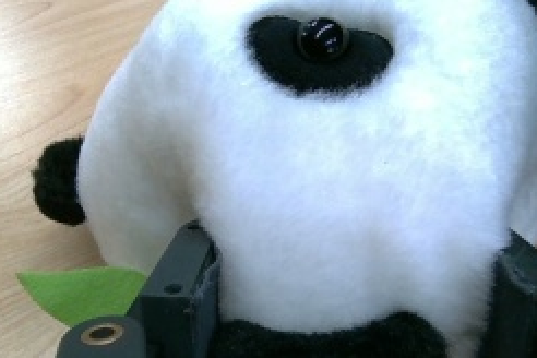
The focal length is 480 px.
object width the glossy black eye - 1.0 cm
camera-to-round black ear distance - 14.5 cm
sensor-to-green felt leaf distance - 12.5 cm
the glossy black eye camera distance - 9.9 cm
